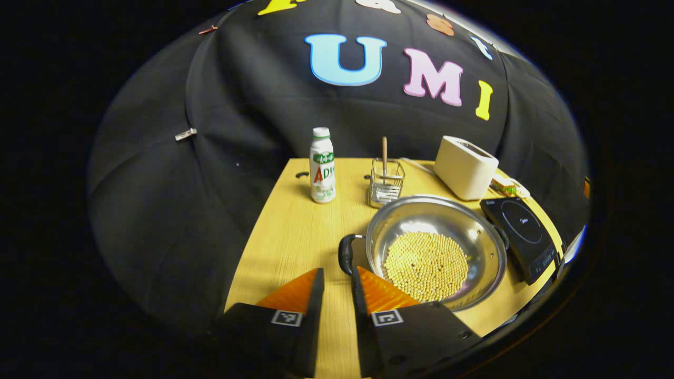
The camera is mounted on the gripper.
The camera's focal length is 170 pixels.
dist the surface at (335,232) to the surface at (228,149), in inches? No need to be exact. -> 22 in
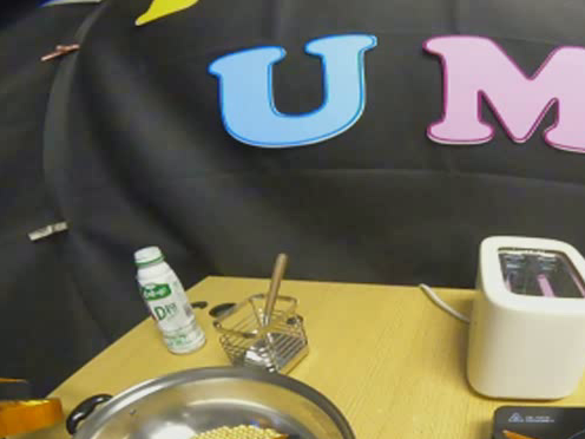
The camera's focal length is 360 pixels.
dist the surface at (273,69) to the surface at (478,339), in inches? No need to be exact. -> 28 in
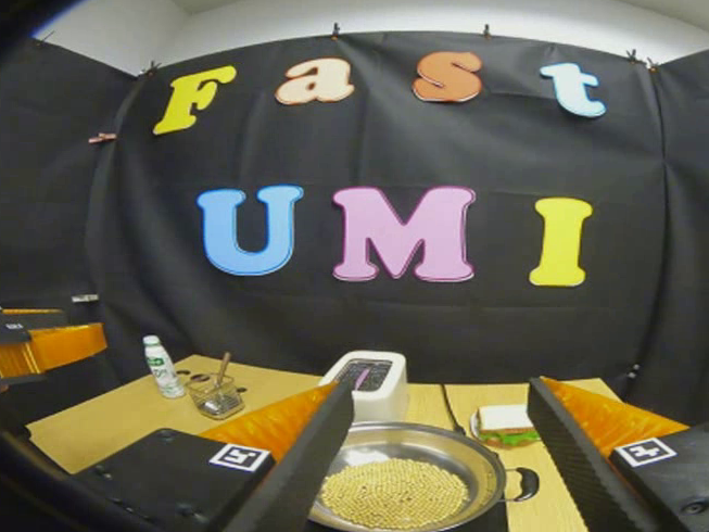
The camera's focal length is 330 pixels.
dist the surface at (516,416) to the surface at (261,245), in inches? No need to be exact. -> 32 in
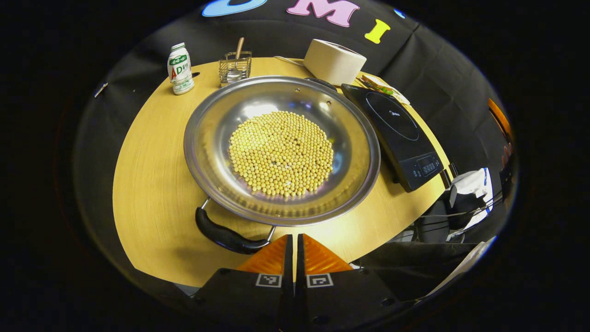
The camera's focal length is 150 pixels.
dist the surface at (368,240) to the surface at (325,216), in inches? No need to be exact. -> 5 in
